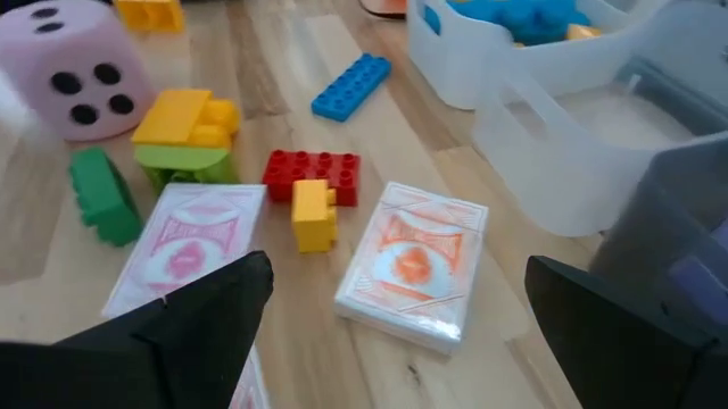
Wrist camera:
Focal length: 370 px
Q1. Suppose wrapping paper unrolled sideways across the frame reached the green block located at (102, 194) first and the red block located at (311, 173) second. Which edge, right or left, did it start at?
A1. left

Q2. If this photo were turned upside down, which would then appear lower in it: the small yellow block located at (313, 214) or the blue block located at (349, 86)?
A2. the blue block

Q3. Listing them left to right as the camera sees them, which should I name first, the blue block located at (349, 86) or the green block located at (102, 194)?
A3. the green block

